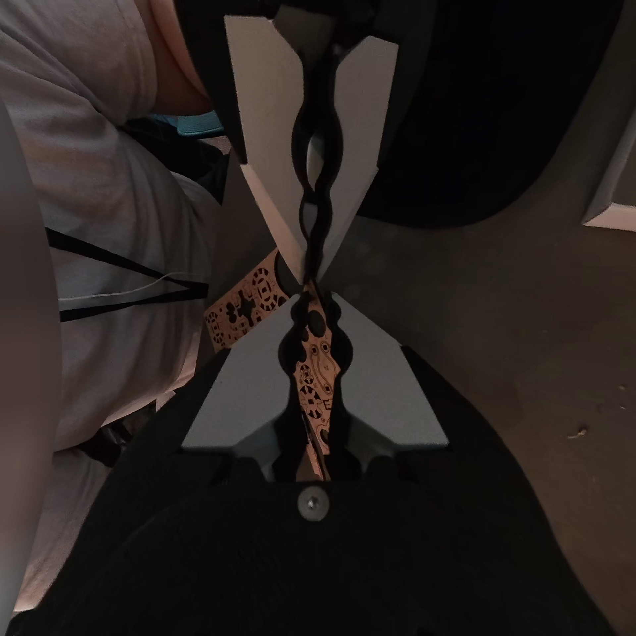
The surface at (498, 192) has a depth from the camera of 4.9in.
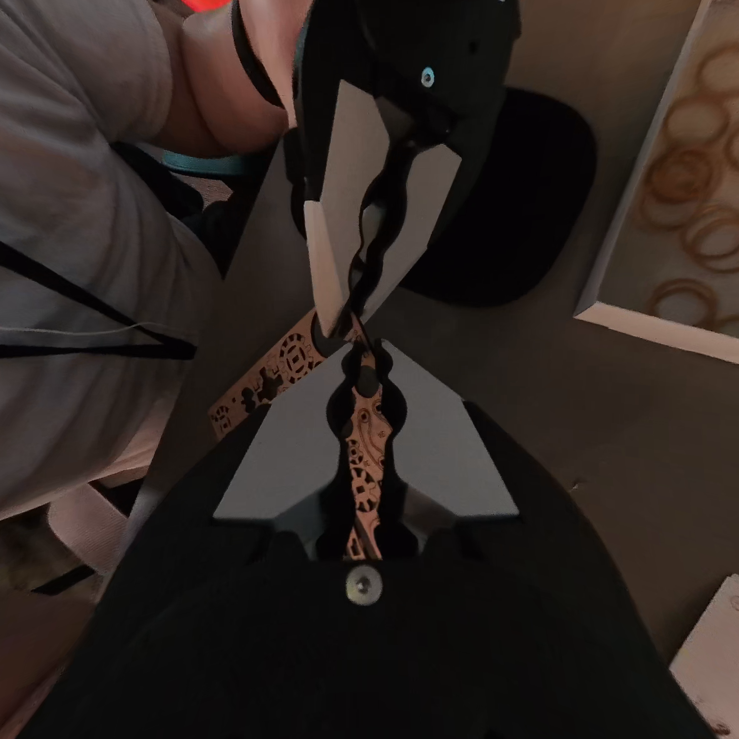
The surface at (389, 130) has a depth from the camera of 5.8in.
